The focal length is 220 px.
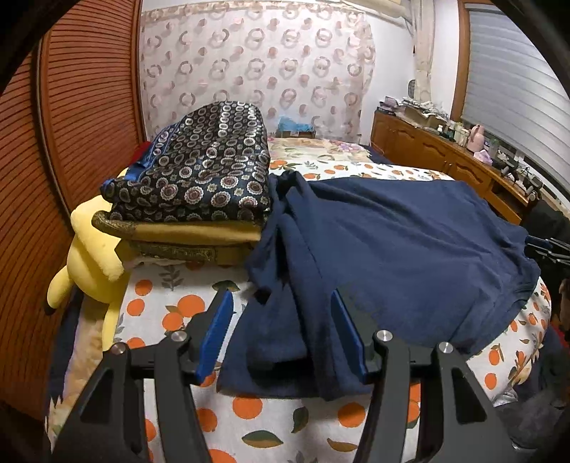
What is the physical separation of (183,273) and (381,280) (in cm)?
19.5

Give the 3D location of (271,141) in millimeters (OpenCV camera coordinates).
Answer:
(-78, -618, 1330)

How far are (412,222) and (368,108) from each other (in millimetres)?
2242

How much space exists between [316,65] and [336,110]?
510 millimetres

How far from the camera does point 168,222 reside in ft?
0.582

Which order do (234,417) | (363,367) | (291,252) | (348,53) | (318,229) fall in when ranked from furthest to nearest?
(348,53) > (318,229) > (291,252) > (234,417) > (363,367)

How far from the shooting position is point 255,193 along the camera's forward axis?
0.190m

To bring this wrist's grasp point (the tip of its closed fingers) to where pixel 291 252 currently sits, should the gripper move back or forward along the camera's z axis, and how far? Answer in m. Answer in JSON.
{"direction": "forward", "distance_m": 0.044}

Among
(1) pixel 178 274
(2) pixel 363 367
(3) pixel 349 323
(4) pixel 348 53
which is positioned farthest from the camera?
(4) pixel 348 53

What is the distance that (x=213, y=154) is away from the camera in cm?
25.3

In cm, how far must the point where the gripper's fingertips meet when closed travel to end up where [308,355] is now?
4.3

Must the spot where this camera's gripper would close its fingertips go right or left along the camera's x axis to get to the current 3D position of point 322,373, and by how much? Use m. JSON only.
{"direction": "right", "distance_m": 0.023}

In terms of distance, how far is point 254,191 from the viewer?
7.51 inches

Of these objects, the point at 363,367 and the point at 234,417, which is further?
the point at 234,417

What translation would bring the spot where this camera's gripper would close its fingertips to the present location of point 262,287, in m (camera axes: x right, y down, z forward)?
(-0.017, 0.006, 0.041)

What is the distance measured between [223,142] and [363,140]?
230.4 centimetres

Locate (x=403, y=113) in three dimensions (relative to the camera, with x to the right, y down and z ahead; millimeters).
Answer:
(1117, -1148, 1572)

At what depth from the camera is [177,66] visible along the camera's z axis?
1.337 metres

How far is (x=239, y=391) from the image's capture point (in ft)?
0.402

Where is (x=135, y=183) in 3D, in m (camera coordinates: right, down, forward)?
(-0.137, -0.049, 0.166)

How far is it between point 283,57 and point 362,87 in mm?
829

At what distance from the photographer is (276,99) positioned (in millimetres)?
1766

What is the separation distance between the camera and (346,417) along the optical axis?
109 millimetres

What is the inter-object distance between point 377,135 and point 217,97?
167.1cm

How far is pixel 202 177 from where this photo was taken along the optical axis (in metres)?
0.186

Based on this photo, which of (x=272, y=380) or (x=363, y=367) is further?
(x=272, y=380)

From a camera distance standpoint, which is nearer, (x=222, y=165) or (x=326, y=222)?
(x=222, y=165)
